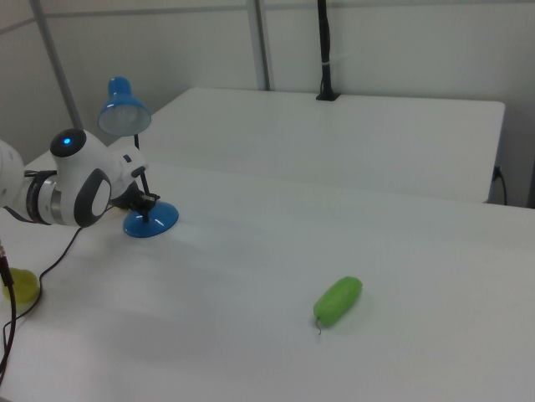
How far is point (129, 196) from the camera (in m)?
1.11
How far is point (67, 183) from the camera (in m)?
0.93
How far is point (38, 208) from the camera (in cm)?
94.3
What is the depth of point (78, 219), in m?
0.94
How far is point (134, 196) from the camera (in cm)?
112.6
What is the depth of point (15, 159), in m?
0.75
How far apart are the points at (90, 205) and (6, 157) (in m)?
0.23
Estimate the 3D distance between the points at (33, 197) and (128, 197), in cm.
21.2
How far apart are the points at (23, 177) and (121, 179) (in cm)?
29.1
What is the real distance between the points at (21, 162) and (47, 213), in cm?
20.4
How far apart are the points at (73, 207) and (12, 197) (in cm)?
17.3
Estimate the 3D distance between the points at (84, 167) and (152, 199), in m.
0.25
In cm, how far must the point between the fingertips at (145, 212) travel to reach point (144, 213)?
2.5
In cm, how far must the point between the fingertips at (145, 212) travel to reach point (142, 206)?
5.3
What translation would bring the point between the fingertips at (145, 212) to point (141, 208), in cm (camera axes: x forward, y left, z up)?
-5.7, -0.4, 1.1
